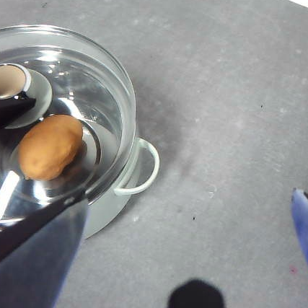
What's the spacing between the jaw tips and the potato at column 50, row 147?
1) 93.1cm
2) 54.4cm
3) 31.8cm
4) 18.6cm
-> 3) 31.8cm
